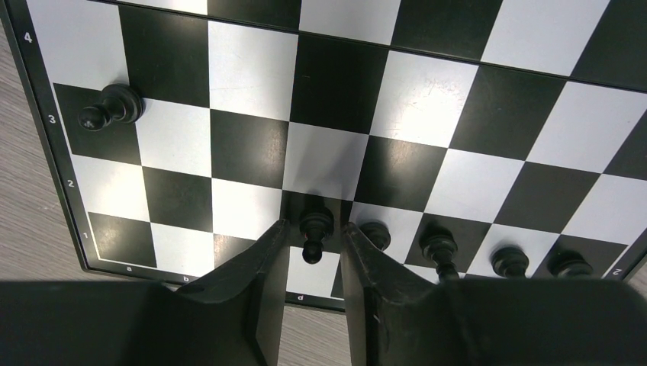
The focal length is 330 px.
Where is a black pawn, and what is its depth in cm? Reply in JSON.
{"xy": [120, 106], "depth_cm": 12.2}
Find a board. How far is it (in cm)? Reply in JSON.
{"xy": [384, 110], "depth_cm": 12.4}
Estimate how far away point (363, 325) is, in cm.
7.3
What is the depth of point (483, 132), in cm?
12.5
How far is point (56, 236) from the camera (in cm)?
19.4
